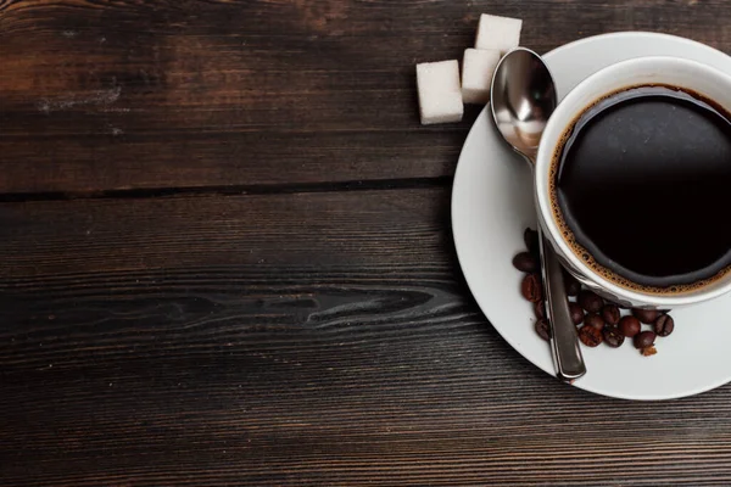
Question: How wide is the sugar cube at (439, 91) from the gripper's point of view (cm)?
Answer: 1.6cm.

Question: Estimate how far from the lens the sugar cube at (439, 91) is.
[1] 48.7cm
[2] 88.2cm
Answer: 1

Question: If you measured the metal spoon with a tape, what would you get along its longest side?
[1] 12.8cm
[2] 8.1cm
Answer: 1

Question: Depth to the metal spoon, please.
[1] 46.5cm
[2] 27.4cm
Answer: 1

